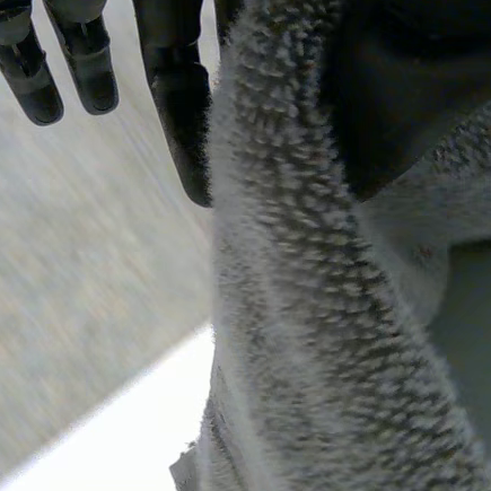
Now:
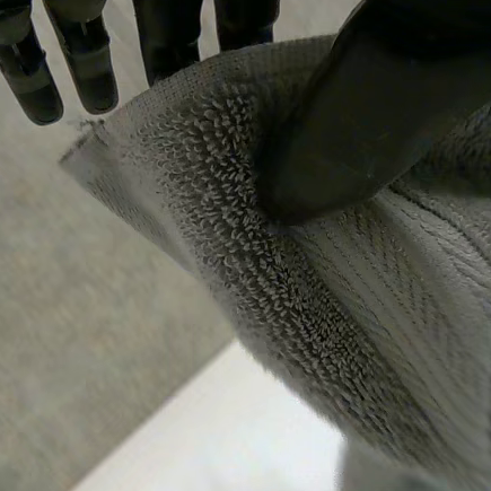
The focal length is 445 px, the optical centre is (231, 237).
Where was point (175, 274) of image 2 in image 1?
[103, 269]
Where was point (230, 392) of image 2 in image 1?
[148, 411]
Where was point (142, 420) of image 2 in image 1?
[47, 444]
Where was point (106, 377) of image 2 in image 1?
[6, 387]
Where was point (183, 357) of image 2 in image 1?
[105, 369]
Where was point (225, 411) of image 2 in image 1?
[135, 434]
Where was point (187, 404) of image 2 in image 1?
[99, 426]
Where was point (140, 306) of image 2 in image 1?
[57, 303]
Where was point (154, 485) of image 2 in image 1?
out of view
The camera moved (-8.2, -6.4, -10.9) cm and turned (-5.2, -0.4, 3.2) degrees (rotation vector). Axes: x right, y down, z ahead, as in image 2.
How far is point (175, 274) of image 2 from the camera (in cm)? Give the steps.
In image 1: (103, 269)
Lens distortion: small
With the camera's turn undone = (103, 269) rotated by (5.2, 0.4, -3.2) degrees = (108, 236)
Disparity in x = 108 - 175 = -67 px
Pixels from centre = 108 - 231 = -123 px
Depth = (focal length * move right - pixels from centre * move ahead) / disparity = (445 * (-8.2) - (-123) * (-10.9)) / (-67) = (-3649 - 1340.7) / (-67) = -4989.7 / (-67) = 74.5 cm
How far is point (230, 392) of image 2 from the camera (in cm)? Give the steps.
In image 1: (148, 411)
Lens distortion: small
With the camera's turn undone = (148, 411) rotated by (5.2, 0.4, -3.2) degrees = (162, 370)
Disparity in x = 162 - 230 = -68 px
Pixels from centre = 162 - 231 = -69 px
Depth = (focal length * move right - pixels from centre * move ahead) / disparity = (445 * (-8.2) - (-69) * (-10.9)) / (-68) = (-3649 - 752.1) / (-68) = -4401.1 / (-68) = 64.7 cm
